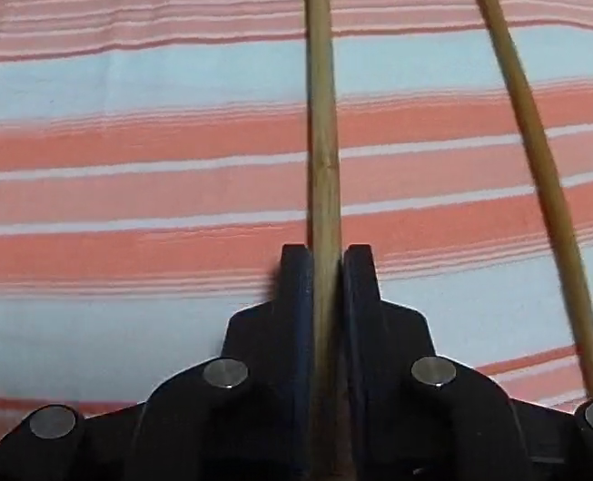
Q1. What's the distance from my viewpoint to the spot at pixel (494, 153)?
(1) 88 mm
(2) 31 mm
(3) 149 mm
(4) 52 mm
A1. 3

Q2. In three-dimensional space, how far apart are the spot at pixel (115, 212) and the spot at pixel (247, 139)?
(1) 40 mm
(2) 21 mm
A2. 1

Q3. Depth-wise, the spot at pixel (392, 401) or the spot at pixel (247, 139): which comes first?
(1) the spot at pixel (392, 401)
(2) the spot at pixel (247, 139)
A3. 1

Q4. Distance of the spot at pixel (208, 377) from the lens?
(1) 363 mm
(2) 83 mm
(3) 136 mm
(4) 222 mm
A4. 2

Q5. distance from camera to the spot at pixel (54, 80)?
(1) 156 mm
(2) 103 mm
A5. 1

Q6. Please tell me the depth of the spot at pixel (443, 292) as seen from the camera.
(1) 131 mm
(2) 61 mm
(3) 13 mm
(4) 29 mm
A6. 1

